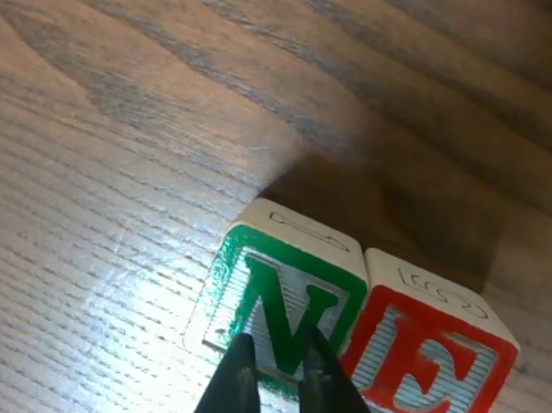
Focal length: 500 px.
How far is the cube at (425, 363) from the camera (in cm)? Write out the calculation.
Actual size ≈ 2.9 cm
Edges: (355, 328), (494, 398)
Size in pixels = √((494 - 355)² + (398 - 328)²) = 156 px
Distance = focal length × actual size / size in pixels = 500 × 2.9 / 156 = 9.3 cm
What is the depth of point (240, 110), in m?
0.124
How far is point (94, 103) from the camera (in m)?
0.130
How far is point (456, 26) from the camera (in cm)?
11.4
